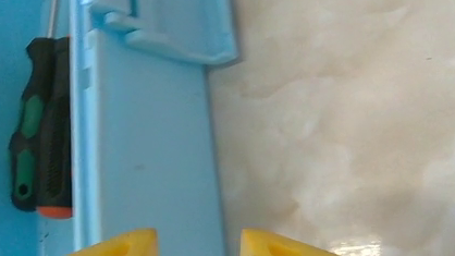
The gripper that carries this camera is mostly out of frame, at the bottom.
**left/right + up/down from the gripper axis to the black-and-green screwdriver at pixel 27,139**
To line the gripper up with the black-and-green screwdriver at pixel 27,139 in its own frame, it should move 9.0 cm to the left and 5.1 cm down.

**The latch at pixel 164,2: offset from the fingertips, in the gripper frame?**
The fingertips will meet the latch at pixel 164,2 after a gripper-frame move of 1.3 cm to the left, 2.9 cm up and 10.1 cm forward.

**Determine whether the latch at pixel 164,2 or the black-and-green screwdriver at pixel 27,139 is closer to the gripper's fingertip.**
Checking the latch at pixel 164,2 against the black-and-green screwdriver at pixel 27,139, the one nearer my gripper is the latch.

